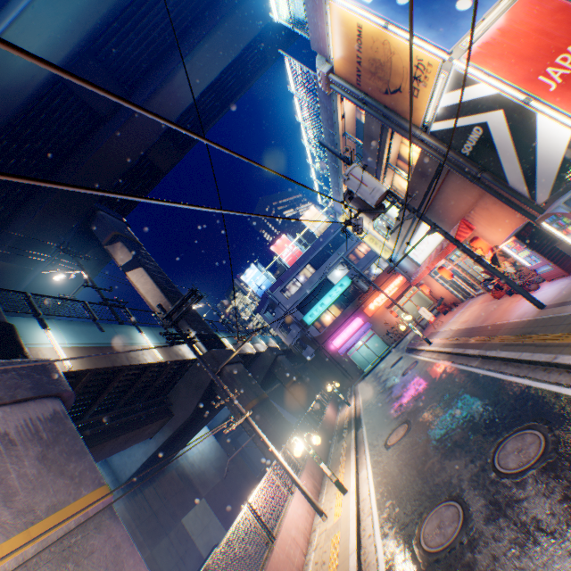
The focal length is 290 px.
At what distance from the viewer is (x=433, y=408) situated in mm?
10188

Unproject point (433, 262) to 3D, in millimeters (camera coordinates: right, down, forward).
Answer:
(8404, -1295, 16250)

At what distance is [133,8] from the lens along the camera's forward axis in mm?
17203

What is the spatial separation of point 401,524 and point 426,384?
7481 mm

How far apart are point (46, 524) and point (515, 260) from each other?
52.4 ft

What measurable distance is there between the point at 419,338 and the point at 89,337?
21.3 meters

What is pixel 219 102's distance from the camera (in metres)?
25.5

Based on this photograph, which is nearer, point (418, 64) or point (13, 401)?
point (13, 401)

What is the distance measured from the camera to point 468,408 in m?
8.20

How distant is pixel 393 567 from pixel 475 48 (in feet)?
40.9

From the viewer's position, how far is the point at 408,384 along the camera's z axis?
50.3 ft

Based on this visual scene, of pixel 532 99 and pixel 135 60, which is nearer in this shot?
pixel 532 99

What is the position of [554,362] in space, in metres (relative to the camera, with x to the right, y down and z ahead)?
(6.00, 1.72, 6.36)

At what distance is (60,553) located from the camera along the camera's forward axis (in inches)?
221

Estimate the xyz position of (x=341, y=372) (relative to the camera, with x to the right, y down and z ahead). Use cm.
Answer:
(658, 1026, 3369)

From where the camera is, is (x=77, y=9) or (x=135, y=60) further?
(x=135, y=60)

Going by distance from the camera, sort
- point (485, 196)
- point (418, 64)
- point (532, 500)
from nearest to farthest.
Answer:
point (532, 500)
point (418, 64)
point (485, 196)

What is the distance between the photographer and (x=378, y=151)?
45.2ft

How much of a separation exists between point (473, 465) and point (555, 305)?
5.67m

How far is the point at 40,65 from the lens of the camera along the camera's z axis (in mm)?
1366

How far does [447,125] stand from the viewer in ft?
30.7

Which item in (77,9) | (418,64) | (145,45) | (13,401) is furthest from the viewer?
(145,45)

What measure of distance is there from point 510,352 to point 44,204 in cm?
2730
